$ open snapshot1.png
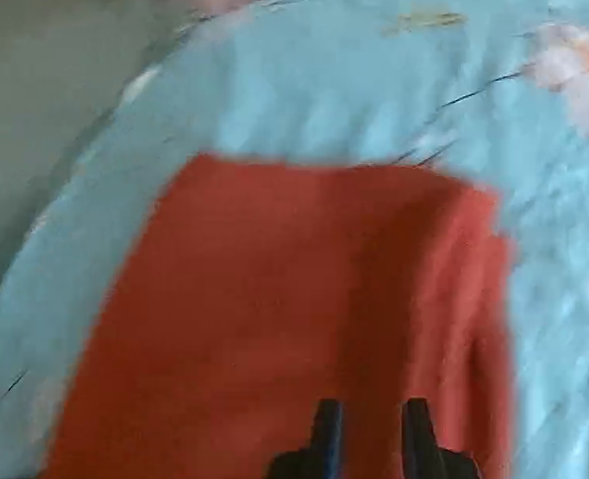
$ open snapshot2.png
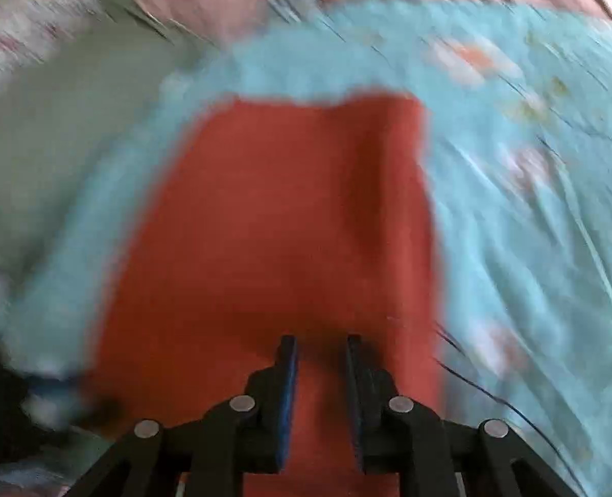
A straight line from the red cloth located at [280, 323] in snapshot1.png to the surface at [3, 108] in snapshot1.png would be 46.1 cm long.
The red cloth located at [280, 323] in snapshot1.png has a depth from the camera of 20.4 cm.
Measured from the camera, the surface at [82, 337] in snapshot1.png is 33.3 cm away.
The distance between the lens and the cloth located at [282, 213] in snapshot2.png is 18.3 cm.
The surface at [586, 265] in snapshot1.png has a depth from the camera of 19.0 cm.
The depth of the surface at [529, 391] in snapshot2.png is 10.8 cm.
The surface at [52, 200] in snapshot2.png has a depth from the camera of 38.8 cm.
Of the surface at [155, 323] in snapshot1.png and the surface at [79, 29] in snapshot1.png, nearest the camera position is the surface at [155, 323] in snapshot1.png.
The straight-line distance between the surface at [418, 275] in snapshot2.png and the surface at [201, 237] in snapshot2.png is 13.6 cm.
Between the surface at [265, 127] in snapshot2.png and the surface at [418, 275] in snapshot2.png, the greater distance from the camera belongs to the surface at [265, 127] in snapshot2.png.
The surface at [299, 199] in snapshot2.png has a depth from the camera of 18.5 cm.
